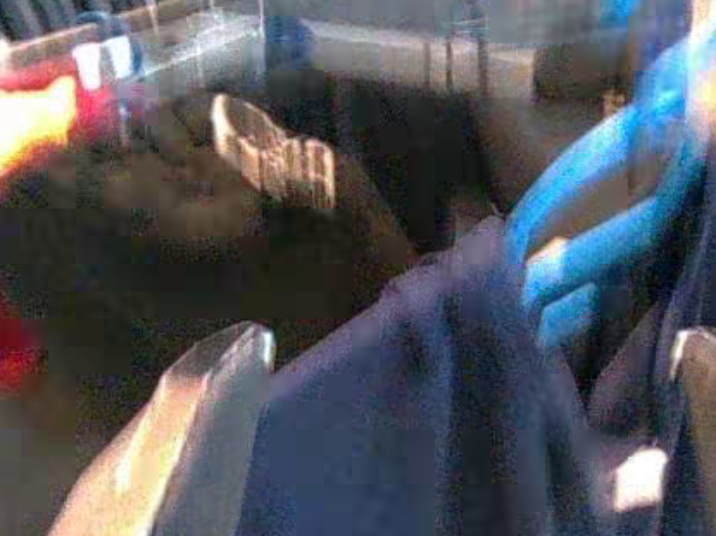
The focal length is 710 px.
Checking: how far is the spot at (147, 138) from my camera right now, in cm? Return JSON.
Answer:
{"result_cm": 57.1}
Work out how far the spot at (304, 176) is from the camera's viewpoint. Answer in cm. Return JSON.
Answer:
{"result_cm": 58.6}
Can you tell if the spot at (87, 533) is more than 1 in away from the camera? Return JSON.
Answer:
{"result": true}
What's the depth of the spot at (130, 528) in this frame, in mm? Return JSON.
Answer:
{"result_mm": 68}
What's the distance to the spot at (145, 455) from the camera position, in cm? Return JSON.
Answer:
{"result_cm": 7.6}
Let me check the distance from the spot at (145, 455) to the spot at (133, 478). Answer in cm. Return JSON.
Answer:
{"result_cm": 0.3}
